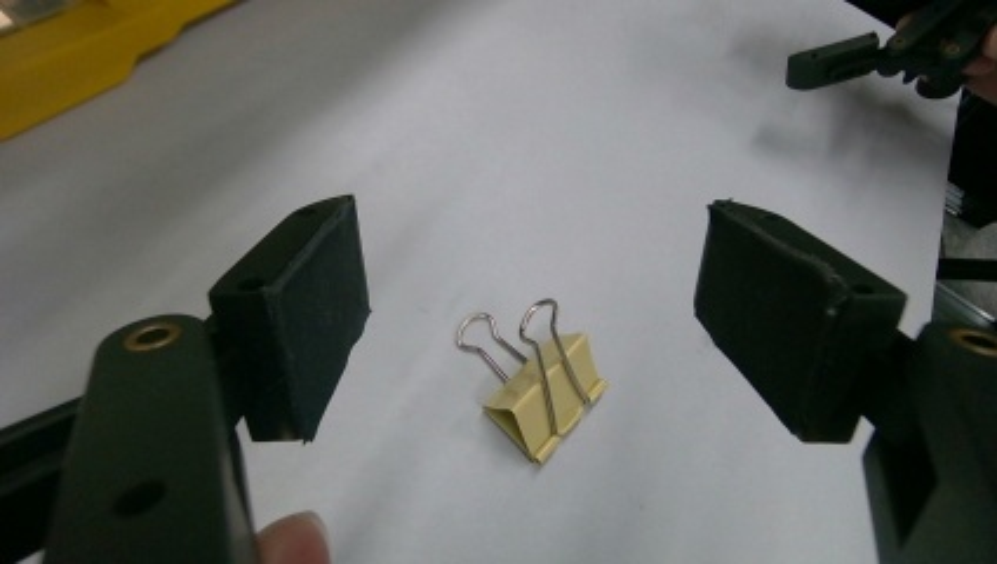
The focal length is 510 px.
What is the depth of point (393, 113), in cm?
24.0
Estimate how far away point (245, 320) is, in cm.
7.6
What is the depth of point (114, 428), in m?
0.06
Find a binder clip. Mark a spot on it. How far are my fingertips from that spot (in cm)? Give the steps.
Where the fingertips would meet: pixel (520, 259), depth ≈ 10.8 cm
Binder clip: pixel (534, 407), depth ≈ 17.3 cm
Ahead = object depth - fingertip depth = 17.3 - 10.8 = 6.5 cm
Right of the fingertips ≈ 0.8 cm
Down from the fingertips ≈ 4.7 cm
Distance = √(ahead² + right² + down²) = √(6.5² + 0.8² + 4.7²) = 8.1 cm
